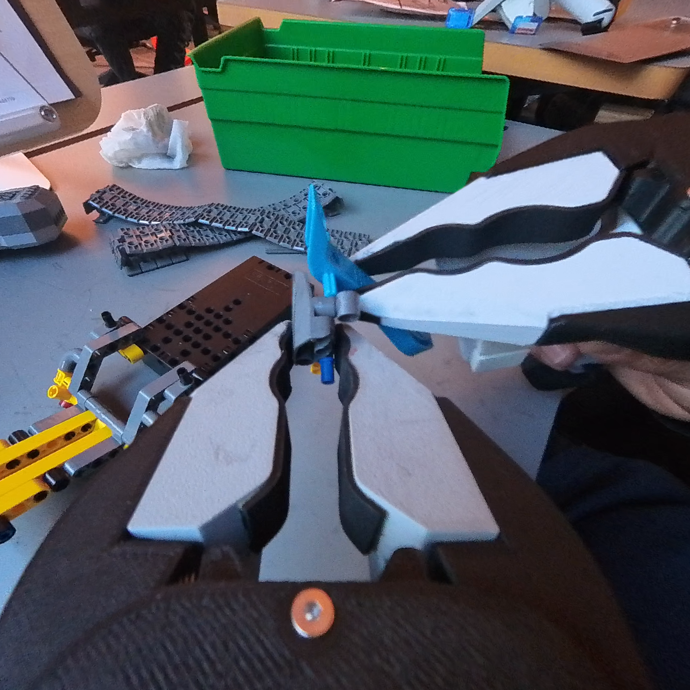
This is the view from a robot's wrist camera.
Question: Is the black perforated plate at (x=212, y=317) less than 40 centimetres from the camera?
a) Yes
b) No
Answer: a)

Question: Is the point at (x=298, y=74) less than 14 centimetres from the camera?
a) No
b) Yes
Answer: a)

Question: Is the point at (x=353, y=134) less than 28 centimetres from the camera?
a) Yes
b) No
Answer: b)

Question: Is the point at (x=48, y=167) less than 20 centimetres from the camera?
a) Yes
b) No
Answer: b)

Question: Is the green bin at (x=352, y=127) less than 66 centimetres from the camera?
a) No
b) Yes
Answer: b)

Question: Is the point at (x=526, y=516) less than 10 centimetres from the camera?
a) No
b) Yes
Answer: b)

